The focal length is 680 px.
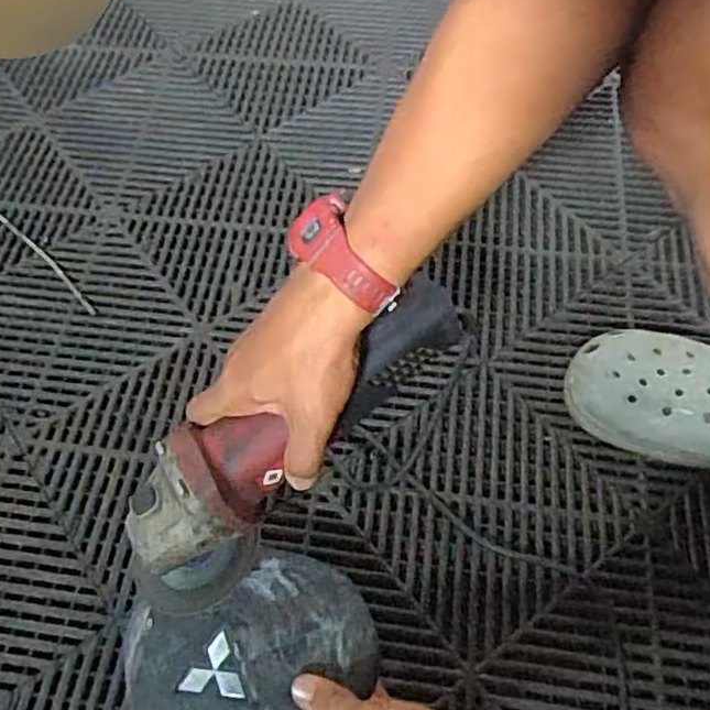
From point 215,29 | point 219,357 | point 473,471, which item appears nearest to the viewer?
point 473,471

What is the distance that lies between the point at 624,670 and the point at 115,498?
17.31 inches

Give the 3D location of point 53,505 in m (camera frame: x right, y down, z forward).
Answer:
(-0.264, 0.132, 0.583)

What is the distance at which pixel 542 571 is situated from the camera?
540 mm

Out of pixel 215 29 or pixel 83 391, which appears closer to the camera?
pixel 83 391

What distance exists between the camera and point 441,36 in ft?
1.060

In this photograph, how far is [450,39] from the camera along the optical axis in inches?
12.55

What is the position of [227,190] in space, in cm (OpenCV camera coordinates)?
(-14.7, -18.8, 77.8)

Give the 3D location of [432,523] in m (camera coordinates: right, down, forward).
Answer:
(0.066, 0.144, 0.575)

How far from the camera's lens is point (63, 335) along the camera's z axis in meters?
0.674

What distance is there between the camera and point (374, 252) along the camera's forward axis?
36.5 centimetres

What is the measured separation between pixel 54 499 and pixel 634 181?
678mm

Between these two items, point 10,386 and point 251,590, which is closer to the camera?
point 251,590

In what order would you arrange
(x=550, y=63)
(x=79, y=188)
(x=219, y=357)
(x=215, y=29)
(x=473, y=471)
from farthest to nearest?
(x=215, y=29)
(x=79, y=188)
(x=219, y=357)
(x=473, y=471)
(x=550, y=63)

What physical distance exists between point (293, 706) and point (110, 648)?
18.5 cm

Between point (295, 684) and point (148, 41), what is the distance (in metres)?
0.822

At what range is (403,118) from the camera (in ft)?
1.140

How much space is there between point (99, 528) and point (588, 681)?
1.354ft

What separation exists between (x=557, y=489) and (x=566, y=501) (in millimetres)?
13

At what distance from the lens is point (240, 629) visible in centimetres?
44.6

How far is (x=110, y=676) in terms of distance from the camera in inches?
20.26

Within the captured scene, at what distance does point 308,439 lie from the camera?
407 mm

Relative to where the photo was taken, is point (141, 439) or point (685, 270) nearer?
point (141, 439)
